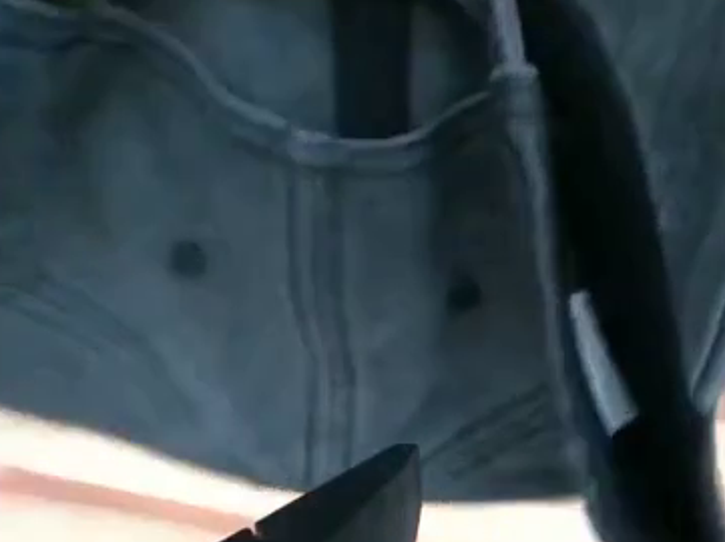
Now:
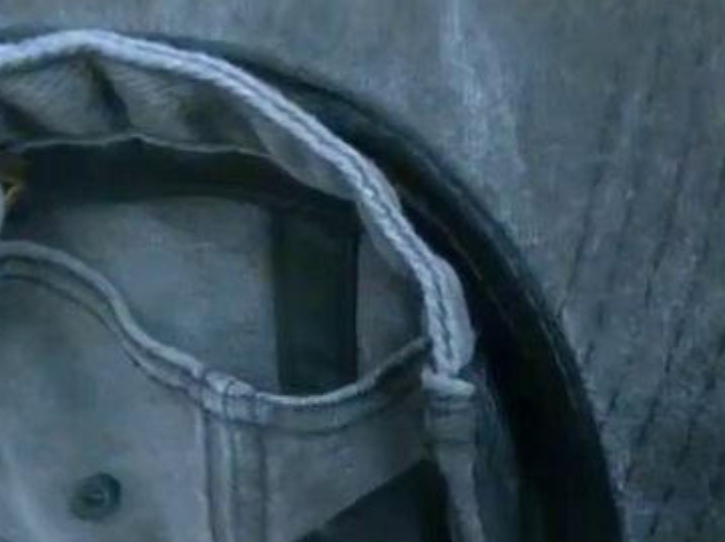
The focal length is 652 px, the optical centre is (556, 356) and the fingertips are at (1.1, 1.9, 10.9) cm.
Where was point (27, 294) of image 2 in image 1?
[125, 65]
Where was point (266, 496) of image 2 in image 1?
[341, 242]
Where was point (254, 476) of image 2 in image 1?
[331, 223]
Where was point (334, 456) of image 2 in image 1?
[400, 199]
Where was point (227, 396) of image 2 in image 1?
[310, 145]
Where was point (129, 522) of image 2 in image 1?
[210, 286]
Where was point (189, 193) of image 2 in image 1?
out of view
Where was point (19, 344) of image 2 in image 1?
[121, 113]
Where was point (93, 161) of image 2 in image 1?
out of view
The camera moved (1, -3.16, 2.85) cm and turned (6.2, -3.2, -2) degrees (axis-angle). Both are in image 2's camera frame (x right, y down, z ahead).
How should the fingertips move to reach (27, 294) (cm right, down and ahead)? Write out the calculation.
Match in image 1: (125, 65)
Lens distortion: small
Corrected for the turn = (125, 65) rotated by (-6.2, 3.2, 2) degrees = (200, 141)
Parallax in x = 200 - 27 = 173 px
Pixels from centre = 200 - 556 = -356 px
Depth = (focal length × move right - pixels from centre × move ahead) / parallax = (652 × 1 - (-356) × 2.85) / 173 = (652 - (-1014.6)) / 173 = 1666.6 / 173 = 9.6 cm
Right of the camera = (x - centre x) × depth / focal length = (27 - 556) × 9.6 / 652 = -7.8 cm
Down from the camera = (y - centre y) × depth / focal length = (294 - 356) × 9.6 / 652 = -0.9 cm
From the fingertips = (right, down, depth) - fingertips = (-7.8, -0.9, 9.6) - (1.1, 1.9, 10.9) = (-8.9, -2.8, -1.3) cm
Is that point where the fingertips would close? no
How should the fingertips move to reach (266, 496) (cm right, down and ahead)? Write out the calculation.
Match in image 1: (341, 242)
Lens distortion: small
Corrected for the turn = (341, 242) rotated by (-6.2, 3.2, 2) degrees = (386, 308)
Parallax in y = 308 - 496 = -188 px
Pixels from centre = 308 - 356 = -48 px
Depth = (focal length × move down - pixels from centre × move ahead) / parallax = (652 × (-3.16) - (-48) × 2.85) / (-188) = (-2060.32 - (-136.8)) / (-188) = -1923.52 / (-188) = 10.2 cm
Right of the camera = (x - centre x) × depth / focal length = (266 - 556) × 10.2 / 652 = -4.5 cm
Down from the camera = (y - centre y) × depth / focal length = (496 - 356) × 10.2 / 652 = 2.2 cm
From the fingertips = (right, down, depth) - fingertips = (-4.5, 2.2, 10.2) - (1.1, 1.9, 10.9) = (-5.6, 0.3, -0.7) cm
Is that point where the fingertips would close? no
